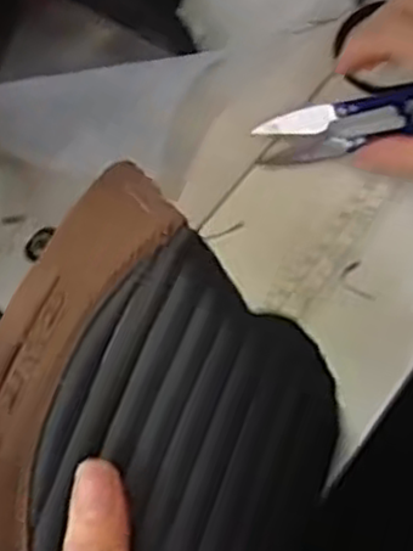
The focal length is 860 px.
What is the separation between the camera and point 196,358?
0.291m

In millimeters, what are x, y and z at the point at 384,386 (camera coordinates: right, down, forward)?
(76, 47, 383)

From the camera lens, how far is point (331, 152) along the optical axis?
1.372 feet

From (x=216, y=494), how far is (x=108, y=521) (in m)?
0.041

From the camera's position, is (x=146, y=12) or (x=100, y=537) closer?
(x=100, y=537)

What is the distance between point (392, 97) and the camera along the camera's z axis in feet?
1.357

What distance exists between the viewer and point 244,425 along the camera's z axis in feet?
0.964

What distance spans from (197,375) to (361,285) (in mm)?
133

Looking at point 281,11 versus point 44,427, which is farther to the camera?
point 281,11

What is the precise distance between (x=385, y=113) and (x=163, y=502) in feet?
0.747

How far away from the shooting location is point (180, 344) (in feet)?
0.953

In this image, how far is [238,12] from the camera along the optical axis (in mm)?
428

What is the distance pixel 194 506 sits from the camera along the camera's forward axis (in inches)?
11.16

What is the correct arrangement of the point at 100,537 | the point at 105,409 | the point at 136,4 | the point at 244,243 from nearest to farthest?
the point at 100,537 < the point at 105,409 < the point at 136,4 < the point at 244,243

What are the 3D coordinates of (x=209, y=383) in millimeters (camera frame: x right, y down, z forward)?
(1, 36, 291)

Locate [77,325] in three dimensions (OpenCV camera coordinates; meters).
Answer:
(-0.043, 0.017, 0.289)

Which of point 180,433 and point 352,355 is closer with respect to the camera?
point 180,433

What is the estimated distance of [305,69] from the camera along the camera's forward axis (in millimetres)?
446

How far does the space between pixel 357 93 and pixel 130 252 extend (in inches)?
7.66

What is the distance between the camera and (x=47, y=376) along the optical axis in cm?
28.4

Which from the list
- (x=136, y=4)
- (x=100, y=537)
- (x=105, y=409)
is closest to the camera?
(x=100, y=537)
